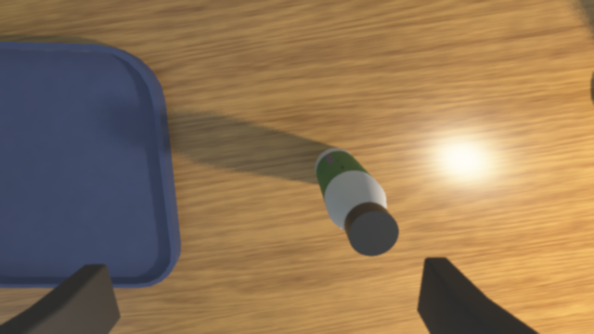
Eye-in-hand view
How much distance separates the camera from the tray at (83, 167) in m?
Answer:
0.281 m
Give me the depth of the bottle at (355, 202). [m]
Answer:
0.172 m
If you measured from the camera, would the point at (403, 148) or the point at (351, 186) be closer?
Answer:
the point at (351, 186)
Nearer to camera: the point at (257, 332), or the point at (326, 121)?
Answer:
the point at (326, 121)
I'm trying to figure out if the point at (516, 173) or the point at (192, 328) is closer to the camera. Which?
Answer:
the point at (516, 173)
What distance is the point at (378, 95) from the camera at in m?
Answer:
0.271 m
